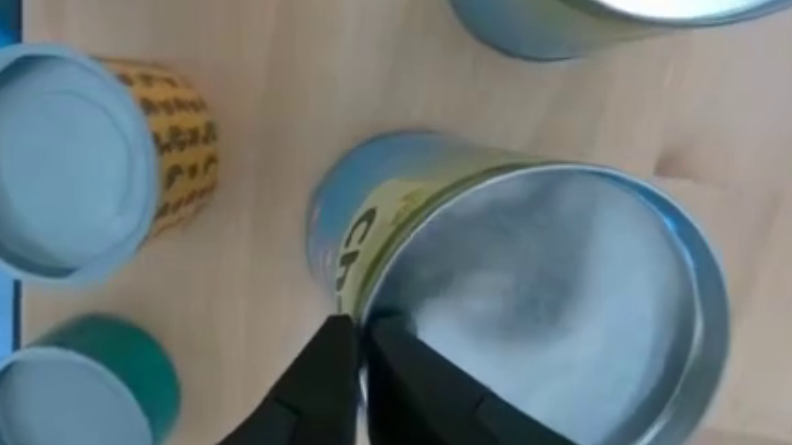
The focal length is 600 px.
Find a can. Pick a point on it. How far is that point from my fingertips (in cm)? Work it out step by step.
Where the fingertips would meet: at (366, 344), depth ≈ 10.9 cm
Can: at (77, 149), depth ≈ 15.9 cm
Forward = object depth - fingertip depth = 15.9 - 10.9 = 5.0 cm
Right of the fingertips ≈ -7.2 cm
Down from the fingertips ≈ -4.3 cm
Distance = √(forward² + right² + down²) = √(5.0² + (-7.2)² + (-4.3)²) = 9.8 cm
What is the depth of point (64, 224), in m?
0.165
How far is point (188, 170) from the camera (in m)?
0.179
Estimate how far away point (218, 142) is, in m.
0.209
